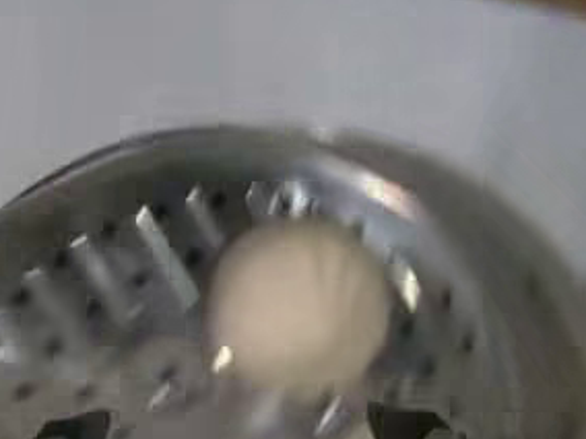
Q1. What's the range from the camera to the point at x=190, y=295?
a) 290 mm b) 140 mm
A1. a

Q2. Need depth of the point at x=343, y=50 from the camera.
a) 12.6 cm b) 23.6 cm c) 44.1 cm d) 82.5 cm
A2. c

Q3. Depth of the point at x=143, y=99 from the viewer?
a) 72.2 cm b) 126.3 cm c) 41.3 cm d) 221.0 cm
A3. c

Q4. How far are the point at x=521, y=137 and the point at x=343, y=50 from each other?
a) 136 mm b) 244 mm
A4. a

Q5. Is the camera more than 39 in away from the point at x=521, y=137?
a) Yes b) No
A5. b

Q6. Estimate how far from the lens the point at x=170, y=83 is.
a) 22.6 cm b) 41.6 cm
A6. b

